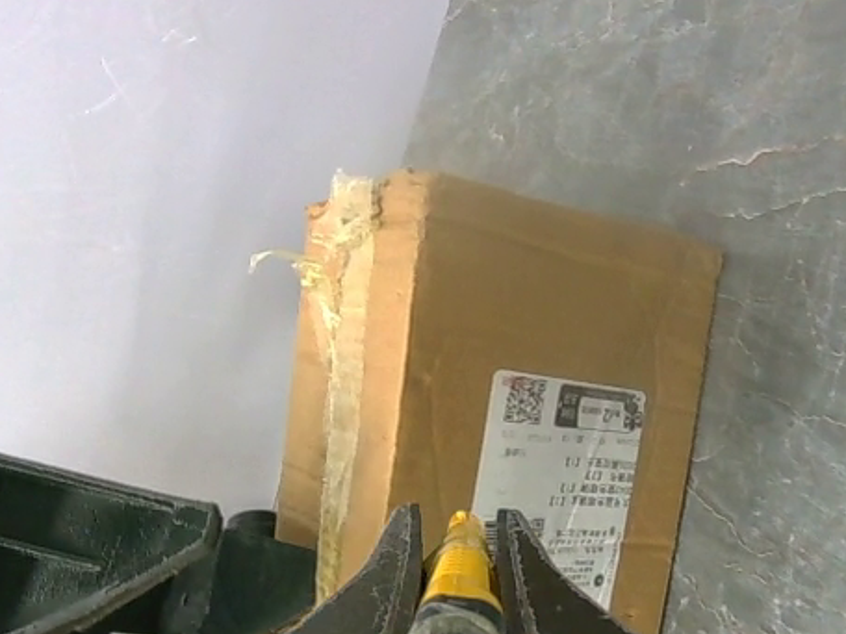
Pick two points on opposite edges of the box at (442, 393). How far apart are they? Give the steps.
True span ≈ 16.3 cm
Opposite edges: (295, 373), (692, 427)
Span in the image = √((692 − 295)² + (427 − 373)²) = 401 px
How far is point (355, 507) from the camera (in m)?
0.24
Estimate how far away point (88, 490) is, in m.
0.21
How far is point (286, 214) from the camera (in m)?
0.63
